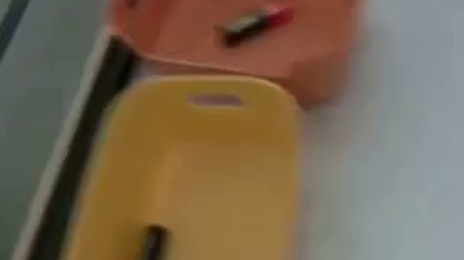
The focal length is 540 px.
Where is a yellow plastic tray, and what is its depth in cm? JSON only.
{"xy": [192, 169], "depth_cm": 33.6}
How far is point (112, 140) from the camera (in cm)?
29.7
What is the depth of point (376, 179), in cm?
30.8
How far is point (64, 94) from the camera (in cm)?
155.5
